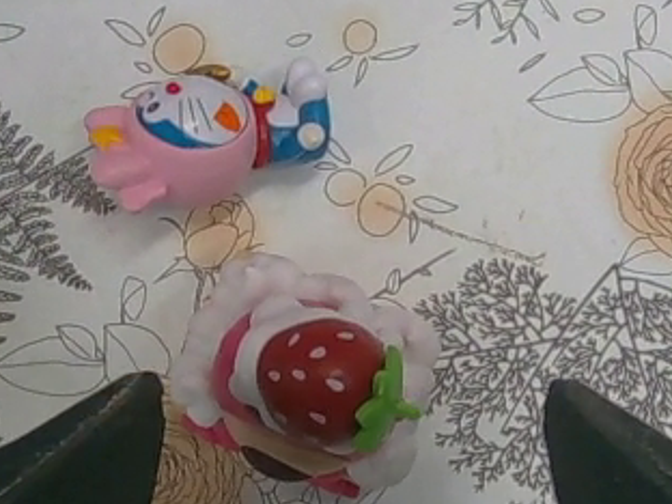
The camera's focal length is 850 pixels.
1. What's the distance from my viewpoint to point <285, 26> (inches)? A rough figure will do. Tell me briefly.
The depth of point <285, 26> is 8 inches.
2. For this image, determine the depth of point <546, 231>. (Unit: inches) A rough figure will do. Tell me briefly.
The camera is separated from point <546, 231> by 8 inches.
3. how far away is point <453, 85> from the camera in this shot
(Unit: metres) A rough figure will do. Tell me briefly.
From the viewpoint of this photo, point <453, 85> is 0.21 metres away.
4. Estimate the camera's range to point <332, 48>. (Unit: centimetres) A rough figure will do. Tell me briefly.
Point <332, 48> lies at roughly 20 centimetres from the camera.
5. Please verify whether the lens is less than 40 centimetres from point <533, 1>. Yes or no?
Yes.
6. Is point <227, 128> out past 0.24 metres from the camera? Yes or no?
No.
